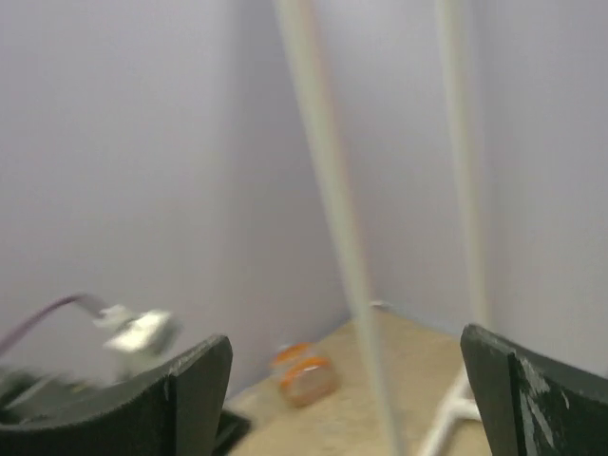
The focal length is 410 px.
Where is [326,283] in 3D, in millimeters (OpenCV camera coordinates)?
(59, 143, 1063)

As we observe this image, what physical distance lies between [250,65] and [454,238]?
0.553m

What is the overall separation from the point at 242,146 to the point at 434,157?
398mm

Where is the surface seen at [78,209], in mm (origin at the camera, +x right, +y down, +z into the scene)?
(-386, -32, 748)

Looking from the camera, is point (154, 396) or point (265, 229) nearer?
point (154, 396)

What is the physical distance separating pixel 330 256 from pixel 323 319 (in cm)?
16.9

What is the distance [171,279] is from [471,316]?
625 millimetres

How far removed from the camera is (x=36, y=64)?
0.689 meters

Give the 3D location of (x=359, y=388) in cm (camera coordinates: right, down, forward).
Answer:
(11.4, 32.6, 82.7)

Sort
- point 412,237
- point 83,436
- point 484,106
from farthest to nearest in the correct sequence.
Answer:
point 412,237, point 484,106, point 83,436

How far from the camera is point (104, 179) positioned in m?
0.763

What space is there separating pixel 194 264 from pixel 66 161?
290 millimetres

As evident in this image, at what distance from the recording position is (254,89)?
0.884 metres

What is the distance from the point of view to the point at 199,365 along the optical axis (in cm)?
12.4

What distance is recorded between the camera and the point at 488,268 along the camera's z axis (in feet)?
2.510

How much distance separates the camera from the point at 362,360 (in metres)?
0.899

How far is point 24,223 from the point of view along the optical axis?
0.712 m

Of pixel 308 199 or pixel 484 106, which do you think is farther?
pixel 308 199

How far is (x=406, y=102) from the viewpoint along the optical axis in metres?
0.787

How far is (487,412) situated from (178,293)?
810 millimetres

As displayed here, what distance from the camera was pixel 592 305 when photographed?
61.9 cm

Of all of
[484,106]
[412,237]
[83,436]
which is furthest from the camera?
[412,237]
